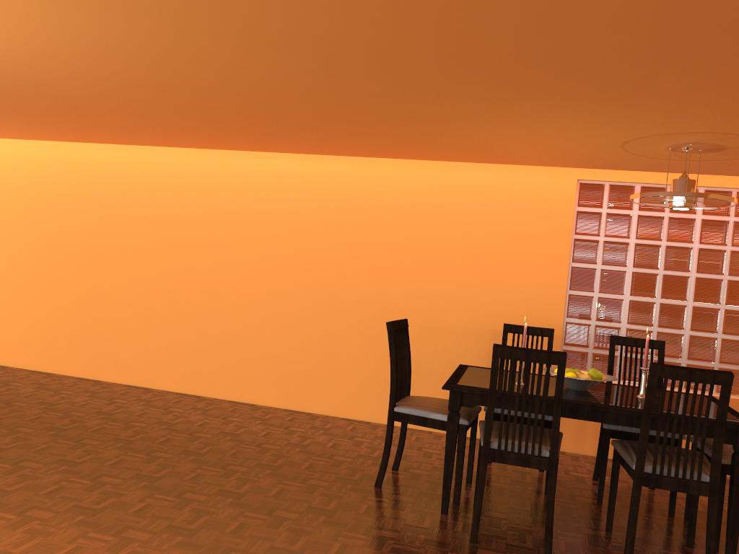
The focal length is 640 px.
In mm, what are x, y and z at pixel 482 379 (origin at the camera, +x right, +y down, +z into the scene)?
(529, 482, 2998)

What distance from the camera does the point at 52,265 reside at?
16.2ft

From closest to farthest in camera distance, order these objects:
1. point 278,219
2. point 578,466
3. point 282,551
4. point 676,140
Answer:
point 282,551 < point 676,140 < point 578,466 < point 278,219

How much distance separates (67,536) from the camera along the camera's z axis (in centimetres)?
229

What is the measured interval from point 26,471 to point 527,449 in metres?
2.20

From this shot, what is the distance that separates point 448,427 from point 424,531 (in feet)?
1.44

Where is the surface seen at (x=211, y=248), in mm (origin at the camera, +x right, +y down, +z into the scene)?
(-1143, -206, 4618)

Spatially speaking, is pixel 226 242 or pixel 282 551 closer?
pixel 282 551

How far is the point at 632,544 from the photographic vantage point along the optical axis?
2415 millimetres

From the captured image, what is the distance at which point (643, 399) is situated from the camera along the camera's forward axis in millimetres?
2854

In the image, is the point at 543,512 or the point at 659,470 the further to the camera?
the point at 543,512

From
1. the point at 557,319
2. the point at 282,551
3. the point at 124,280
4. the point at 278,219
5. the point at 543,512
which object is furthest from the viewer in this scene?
the point at 124,280

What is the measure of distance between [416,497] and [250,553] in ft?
3.15

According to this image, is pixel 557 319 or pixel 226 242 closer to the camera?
pixel 557 319

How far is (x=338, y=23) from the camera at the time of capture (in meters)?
1.74

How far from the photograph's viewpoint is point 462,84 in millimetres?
2208

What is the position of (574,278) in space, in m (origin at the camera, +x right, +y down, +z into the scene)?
(1.29, 0.01, 4.04)

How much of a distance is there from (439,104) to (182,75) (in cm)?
99

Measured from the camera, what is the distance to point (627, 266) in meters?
3.96

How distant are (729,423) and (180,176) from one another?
3777mm

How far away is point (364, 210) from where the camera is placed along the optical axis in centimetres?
435

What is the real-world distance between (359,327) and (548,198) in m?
1.50

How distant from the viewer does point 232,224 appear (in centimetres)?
458
